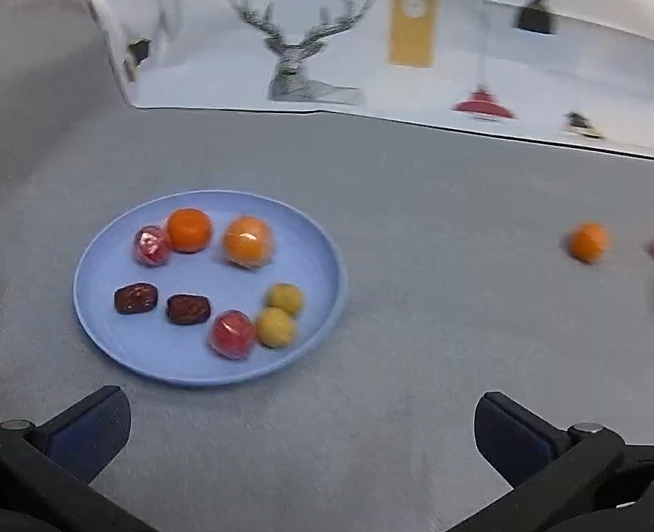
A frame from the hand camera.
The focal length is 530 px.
Question: Pick the nearer of pixel (596, 354) and pixel (181, 168).
A) pixel (181, 168) B) pixel (596, 354)
Answer: B)

Question: How far does the blue plate at (94, 281) lie from the point of view of this shot?
A) 17.7 cm B) 37.6 cm
Answer: B)

Question: How distant is pixel (122, 330) from the blue plate at (94, 281)?
A) 5.1 cm B) 8.5 cm
Answer: A)

Question: How far into the scene is pixel (649, 410), counting from the camera?
A) 33.3 cm B) 48.4 cm C) 70.4 cm D) 22.9 cm
Answer: A)

Question: In this photo, does pixel (442, 1) lie less than 200 cm from the point the shot was taken from?
A) No B) Yes
Answer: B)

Question: Does pixel (33, 419) or pixel (447, 383) sit farther from the camera?
A) pixel (447, 383) B) pixel (33, 419)
Answer: A)

